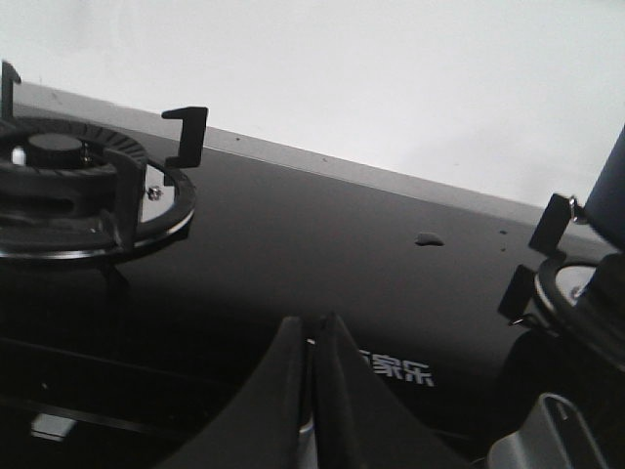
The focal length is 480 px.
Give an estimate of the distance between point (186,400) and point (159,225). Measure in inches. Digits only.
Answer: 5.2
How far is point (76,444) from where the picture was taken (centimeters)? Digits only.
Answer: 16.8
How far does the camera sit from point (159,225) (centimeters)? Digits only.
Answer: 29.9
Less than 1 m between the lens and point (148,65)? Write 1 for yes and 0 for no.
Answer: 1
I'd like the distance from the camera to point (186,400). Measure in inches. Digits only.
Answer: 7.7
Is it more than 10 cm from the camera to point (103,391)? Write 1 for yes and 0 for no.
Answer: 1
